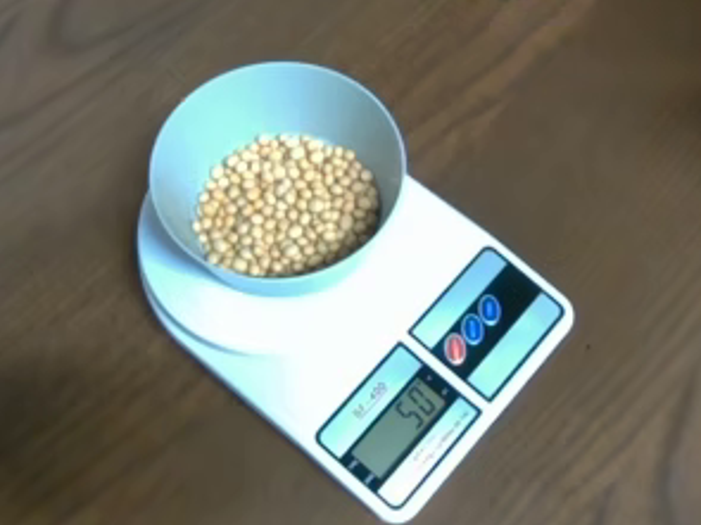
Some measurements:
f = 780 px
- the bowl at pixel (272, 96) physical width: 12.2 centimeters
